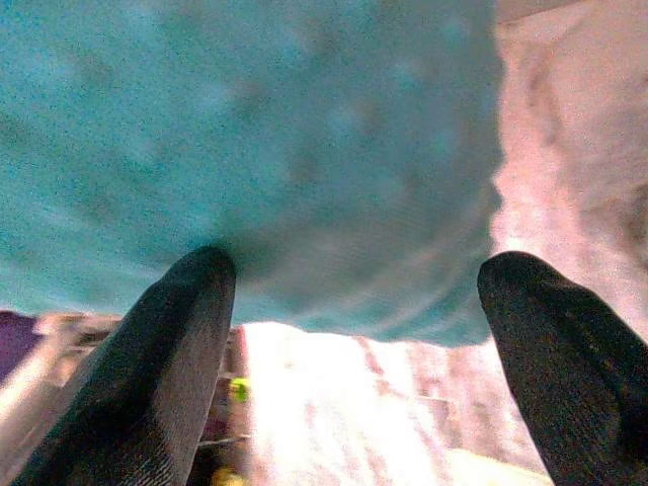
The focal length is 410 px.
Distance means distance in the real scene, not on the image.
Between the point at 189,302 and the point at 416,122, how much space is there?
6.6cm

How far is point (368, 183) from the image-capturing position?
93 millimetres

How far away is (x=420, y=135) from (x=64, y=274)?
0.090 metres

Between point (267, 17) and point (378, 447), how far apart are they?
116.4 centimetres

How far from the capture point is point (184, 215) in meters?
0.091

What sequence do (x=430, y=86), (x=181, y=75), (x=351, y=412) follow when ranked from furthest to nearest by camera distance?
(x=351, y=412), (x=430, y=86), (x=181, y=75)

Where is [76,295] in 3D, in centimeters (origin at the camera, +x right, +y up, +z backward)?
(-6.0, -1.5, -9.8)

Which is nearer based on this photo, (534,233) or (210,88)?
(210,88)

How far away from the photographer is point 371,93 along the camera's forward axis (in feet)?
0.292

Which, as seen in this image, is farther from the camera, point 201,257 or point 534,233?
point 534,233

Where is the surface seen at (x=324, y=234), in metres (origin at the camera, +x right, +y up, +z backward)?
(0.000, 0.000, -0.101)

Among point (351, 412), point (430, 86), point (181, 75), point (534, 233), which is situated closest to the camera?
point (181, 75)

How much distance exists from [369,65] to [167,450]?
8.1 centimetres

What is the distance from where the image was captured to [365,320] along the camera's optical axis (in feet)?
0.431

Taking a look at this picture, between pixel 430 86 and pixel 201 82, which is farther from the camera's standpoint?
pixel 430 86

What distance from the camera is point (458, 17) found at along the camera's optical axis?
0.347 feet

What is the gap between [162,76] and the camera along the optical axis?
76mm

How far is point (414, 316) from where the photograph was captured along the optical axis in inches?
5.37

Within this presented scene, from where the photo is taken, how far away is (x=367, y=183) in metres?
0.093

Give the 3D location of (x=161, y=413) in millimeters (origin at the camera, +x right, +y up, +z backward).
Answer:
(-24, -27, -60)

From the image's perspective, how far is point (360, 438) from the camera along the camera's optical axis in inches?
44.48

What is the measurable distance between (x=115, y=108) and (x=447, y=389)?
3.042 ft
